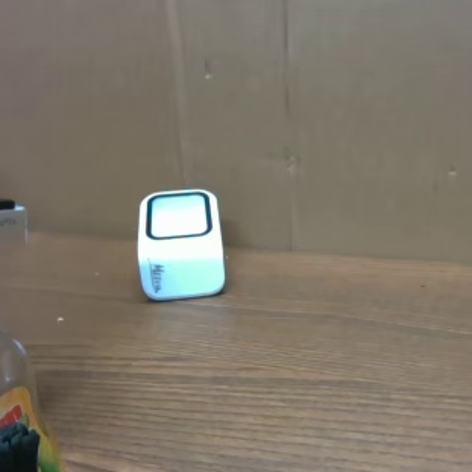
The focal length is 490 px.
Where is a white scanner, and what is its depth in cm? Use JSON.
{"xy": [178, 232], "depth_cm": 53.6}
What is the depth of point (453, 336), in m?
0.465
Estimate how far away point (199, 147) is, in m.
0.633
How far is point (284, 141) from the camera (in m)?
0.601
